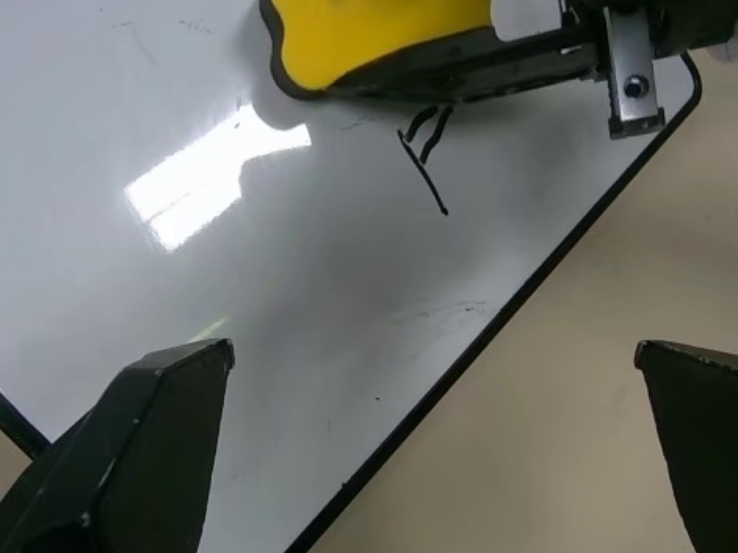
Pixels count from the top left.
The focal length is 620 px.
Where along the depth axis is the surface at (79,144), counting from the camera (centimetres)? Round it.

14 centimetres

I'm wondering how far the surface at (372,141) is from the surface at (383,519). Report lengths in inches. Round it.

4 inches

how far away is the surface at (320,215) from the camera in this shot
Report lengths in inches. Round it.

6 inches

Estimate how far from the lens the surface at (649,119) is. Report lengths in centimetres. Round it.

15 centimetres

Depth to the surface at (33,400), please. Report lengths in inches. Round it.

5 inches

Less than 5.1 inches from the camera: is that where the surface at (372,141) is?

no

